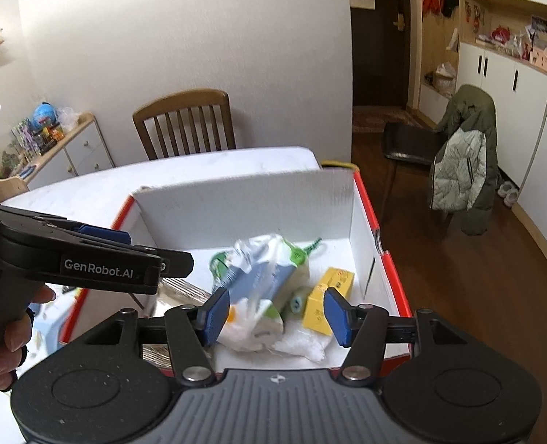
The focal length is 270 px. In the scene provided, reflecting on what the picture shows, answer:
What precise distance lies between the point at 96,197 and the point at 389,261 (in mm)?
610

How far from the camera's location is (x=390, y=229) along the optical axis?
139.7 centimetres

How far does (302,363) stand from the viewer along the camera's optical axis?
0.242m

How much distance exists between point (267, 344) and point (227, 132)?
3.290ft

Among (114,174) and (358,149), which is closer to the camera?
(114,174)

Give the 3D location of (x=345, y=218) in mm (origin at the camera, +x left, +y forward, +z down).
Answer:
(-91, 335, -5)

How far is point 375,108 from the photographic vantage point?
103.77 inches

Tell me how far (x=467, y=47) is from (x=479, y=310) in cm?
191.8

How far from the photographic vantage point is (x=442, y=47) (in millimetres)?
1881

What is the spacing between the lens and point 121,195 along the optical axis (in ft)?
1.703

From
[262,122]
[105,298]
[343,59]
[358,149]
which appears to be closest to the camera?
[105,298]

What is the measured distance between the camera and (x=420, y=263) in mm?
1199

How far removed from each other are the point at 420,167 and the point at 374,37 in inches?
75.49

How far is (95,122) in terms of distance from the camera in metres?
1.123

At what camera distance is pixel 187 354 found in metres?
0.063

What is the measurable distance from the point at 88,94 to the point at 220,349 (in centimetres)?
140.7

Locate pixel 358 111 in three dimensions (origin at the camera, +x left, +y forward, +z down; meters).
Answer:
(-0.876, 2.579, -1.155)

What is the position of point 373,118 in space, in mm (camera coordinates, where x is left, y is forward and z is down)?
(-1008, 2484, -1052)

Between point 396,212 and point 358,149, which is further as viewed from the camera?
point 358,149

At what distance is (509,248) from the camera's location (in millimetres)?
1139

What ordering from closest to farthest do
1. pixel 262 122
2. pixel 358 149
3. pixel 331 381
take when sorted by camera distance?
1. pixel 331 381
2. pixel 262 122
3. pixel 358 149

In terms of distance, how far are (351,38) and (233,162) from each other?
897mm
